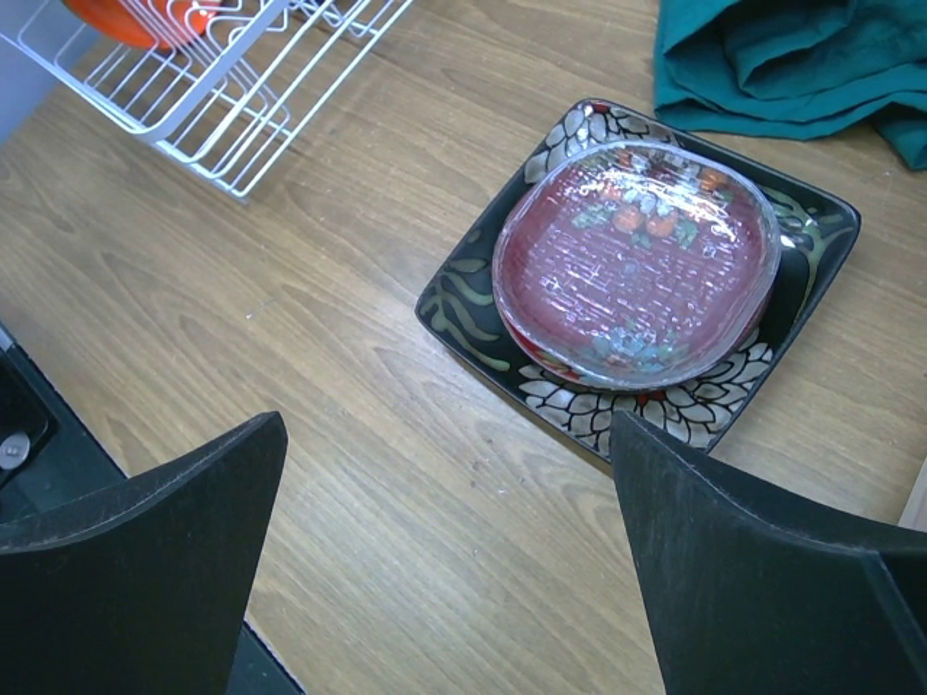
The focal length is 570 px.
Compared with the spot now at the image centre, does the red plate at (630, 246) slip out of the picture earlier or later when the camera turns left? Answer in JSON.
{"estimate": "earlier"}
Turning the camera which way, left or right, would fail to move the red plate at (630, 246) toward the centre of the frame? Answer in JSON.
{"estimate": "left"}
